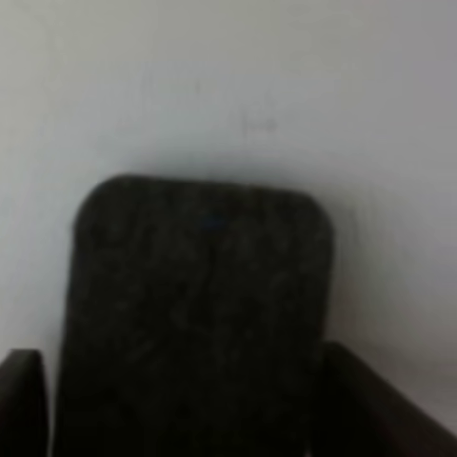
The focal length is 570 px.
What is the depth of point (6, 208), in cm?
12.0
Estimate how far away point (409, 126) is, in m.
0.114
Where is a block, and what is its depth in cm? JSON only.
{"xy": [201, 287], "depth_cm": 10.2}
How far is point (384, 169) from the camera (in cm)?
11.5
